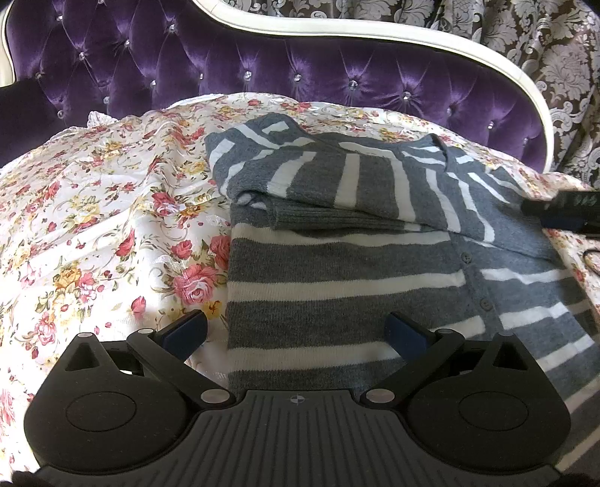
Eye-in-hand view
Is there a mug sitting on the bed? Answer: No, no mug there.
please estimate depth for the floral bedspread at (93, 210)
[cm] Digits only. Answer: 20.0
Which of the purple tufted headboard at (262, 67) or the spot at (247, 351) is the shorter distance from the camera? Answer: spot at (247, 351)
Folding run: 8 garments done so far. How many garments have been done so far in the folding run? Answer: 8 garments
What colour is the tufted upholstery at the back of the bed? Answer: The upholstery is purple.
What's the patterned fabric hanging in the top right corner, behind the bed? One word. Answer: Curtain
